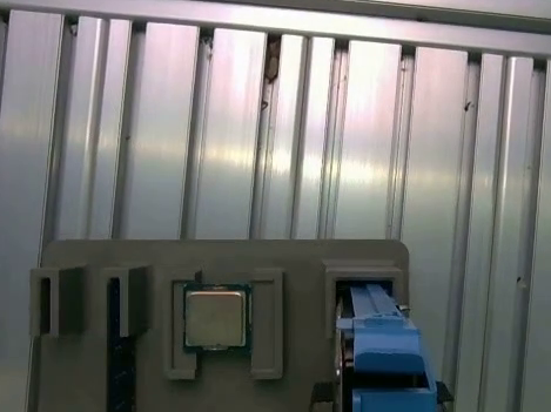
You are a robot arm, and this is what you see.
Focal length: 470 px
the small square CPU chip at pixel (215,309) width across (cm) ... 3.4
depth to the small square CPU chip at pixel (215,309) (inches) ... 9.8
